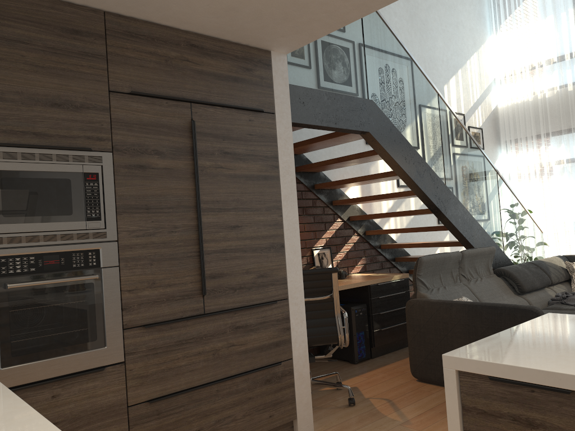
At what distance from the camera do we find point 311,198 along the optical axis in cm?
515

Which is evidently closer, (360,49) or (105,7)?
(105,7)

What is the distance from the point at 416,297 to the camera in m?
4.06

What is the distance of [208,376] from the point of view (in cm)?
265

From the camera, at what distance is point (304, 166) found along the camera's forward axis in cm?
491

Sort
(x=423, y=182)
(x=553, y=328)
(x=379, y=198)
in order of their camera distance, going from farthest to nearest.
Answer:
(x=379, y=198)
(x=423, y=182)
(x=553, y=328)

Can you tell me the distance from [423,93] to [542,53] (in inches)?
155

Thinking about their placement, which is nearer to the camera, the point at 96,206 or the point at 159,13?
the point at 96,206

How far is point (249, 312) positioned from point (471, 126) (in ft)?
18.8

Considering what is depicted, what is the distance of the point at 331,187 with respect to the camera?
5.14m

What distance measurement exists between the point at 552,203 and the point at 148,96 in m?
6.73

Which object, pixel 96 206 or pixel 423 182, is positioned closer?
pixel 96 206

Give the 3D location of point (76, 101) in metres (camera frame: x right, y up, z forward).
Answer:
(-0.98, 0.53, 2.30)

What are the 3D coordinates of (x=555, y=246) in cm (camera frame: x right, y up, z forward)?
(393, -45, 731)

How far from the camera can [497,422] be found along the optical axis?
140 centimetres

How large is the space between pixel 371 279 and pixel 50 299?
112 inches

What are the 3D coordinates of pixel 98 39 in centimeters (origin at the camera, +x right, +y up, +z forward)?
(-91, 85, 240)

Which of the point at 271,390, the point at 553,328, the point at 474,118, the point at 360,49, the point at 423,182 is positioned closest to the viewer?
the point at 553,328

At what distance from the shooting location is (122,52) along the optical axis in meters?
2.47

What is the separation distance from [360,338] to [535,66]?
5.46 metres

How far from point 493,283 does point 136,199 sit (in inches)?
140

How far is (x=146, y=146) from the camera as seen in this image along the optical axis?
2516 mm

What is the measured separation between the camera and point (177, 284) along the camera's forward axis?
8.45 feet
